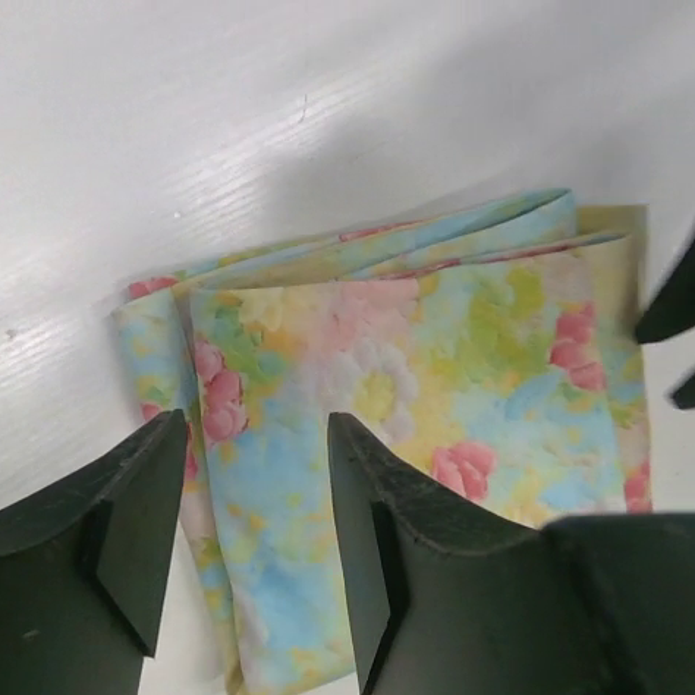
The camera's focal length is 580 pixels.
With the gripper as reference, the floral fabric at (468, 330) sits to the right.
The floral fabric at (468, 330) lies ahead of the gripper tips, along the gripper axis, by 7.8 cm.
